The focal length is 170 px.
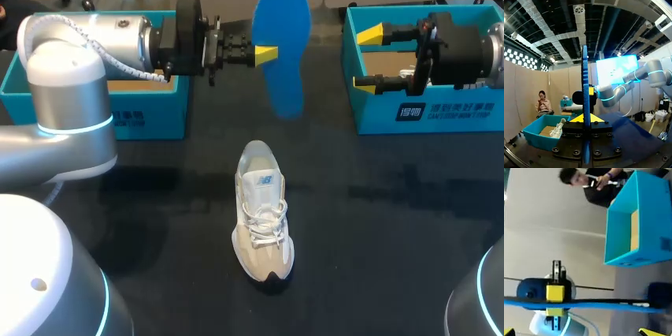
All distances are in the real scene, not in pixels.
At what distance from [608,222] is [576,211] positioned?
1186 millimetres

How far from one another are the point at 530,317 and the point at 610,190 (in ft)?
5.479

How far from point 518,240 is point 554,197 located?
2.120 feet

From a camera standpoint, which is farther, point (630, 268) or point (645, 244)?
point (630, 268)

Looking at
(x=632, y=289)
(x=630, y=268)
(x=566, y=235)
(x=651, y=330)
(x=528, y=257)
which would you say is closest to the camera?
(x=651, y=330)

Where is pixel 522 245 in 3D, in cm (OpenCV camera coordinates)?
(-73.5, -8.3, 180.0)

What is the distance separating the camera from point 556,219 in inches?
77.08

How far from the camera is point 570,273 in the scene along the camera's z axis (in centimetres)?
180.9

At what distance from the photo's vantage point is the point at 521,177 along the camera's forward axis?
1801mm

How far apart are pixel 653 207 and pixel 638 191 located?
2.74 inches

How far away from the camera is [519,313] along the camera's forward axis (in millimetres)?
1765

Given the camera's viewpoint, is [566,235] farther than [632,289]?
Yes

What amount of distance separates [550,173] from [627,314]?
1768 millimetres

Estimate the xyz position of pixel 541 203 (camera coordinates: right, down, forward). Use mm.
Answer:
(-541, -580, 1898)

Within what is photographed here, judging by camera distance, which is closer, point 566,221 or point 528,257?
point 528,257

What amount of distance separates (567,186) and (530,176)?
0.479 m

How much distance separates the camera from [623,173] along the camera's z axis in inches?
61.37

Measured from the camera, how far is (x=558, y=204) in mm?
1931

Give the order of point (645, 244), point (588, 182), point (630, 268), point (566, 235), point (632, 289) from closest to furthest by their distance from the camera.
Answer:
point (645, 244), point (632, 289), point (630, 268), point (588, 182), point (566, 235)

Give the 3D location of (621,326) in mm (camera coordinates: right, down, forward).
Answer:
(185, 388, 827)

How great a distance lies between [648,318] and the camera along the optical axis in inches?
23.38

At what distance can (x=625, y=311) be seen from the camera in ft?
2.695

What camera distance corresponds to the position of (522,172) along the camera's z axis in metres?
1.791
